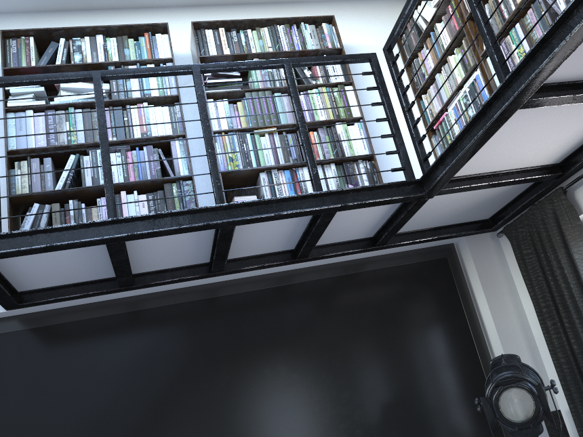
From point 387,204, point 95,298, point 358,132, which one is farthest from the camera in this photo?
point 358,132

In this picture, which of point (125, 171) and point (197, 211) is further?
point (125, 171)

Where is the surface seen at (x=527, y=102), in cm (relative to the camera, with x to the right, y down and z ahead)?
(95, -47, 237)

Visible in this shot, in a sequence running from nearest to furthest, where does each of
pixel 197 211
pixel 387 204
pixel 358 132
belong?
1. pixel 197 211
2. pixel 387 204
3. pixel 358 132

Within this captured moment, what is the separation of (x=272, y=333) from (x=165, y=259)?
84cm

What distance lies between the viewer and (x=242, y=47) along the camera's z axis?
4.12 meters

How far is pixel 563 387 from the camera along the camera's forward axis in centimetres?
354

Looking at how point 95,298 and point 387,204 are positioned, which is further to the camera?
point 95,298

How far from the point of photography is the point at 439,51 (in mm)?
4103

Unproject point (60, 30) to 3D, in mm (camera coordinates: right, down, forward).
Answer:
(-1489, -1217, 3886)

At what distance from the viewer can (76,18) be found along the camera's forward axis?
426cm

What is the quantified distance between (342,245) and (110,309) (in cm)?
148

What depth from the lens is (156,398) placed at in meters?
3.55

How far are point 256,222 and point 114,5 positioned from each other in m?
2.32

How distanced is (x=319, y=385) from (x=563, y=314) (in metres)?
1.51

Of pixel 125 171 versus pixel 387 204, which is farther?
pixel 125 171

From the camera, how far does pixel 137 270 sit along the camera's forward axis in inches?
140

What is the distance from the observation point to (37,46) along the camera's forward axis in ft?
13.1

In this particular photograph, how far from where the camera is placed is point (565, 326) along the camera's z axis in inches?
136

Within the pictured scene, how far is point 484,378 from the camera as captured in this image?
12.9ft

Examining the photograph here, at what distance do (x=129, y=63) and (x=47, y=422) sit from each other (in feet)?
7.22

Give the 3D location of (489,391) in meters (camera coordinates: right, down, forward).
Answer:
(0.99, 0.86, 2.99)

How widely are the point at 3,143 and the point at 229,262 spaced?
1.62 metres
